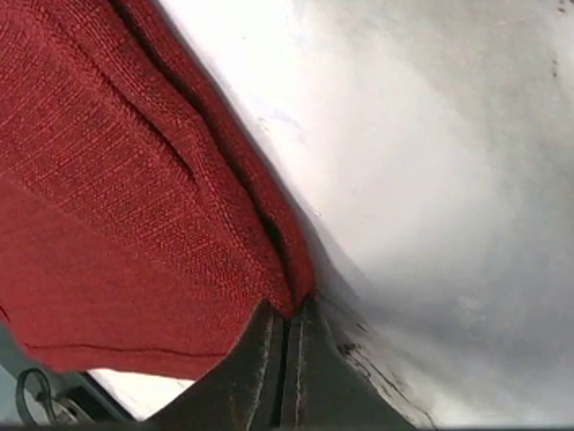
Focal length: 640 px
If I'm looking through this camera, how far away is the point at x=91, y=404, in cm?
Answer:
Roughly 35.7 cm.
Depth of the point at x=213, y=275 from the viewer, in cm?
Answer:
Roughly 15.6 cm.
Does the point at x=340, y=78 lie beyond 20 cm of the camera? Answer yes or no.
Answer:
No.
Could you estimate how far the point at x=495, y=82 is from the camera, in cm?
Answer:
Roughly 8.7 cm.
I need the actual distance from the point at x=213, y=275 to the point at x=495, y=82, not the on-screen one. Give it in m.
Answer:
Roughly 0.089 m.
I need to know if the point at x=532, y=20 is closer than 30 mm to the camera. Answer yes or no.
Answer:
No.
